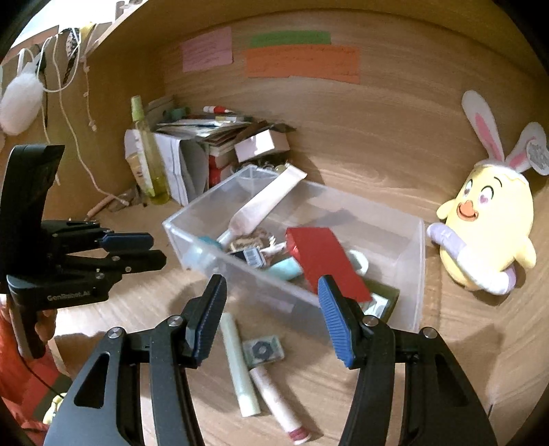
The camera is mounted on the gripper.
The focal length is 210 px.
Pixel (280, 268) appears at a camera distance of 9 inches.
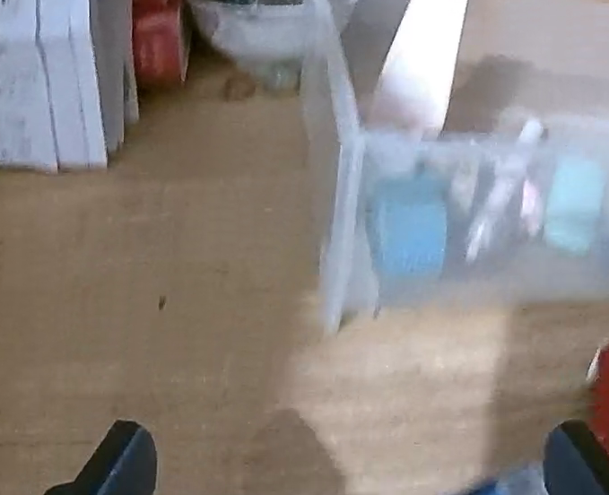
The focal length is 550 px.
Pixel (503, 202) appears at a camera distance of 6 inches.
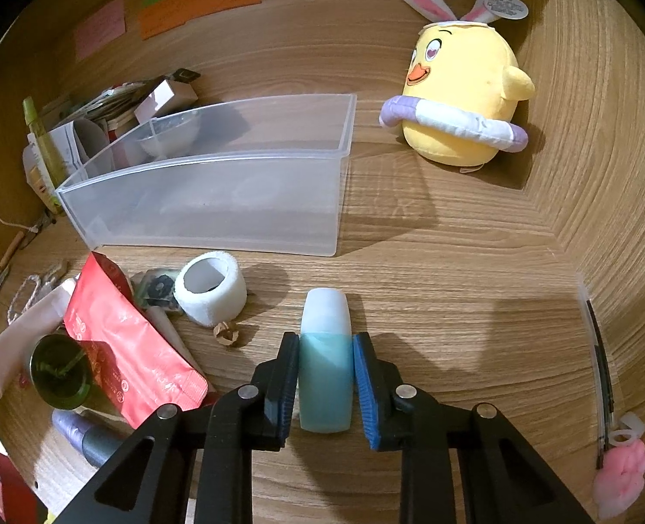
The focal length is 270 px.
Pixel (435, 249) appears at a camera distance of 7 inches.
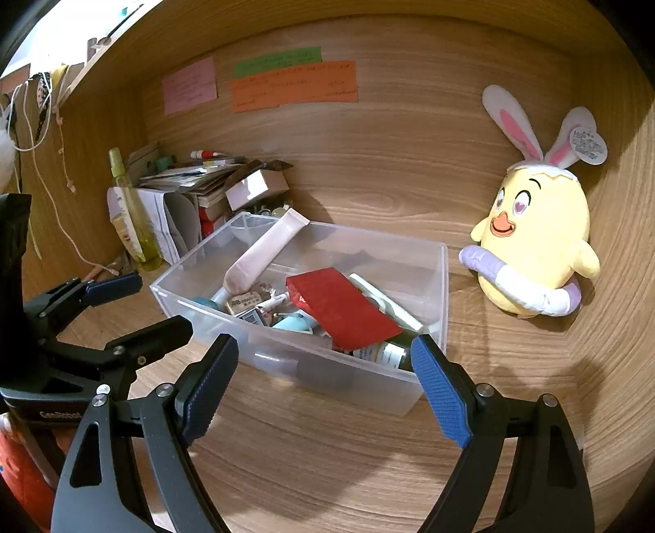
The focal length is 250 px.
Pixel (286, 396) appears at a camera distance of 8 inches.
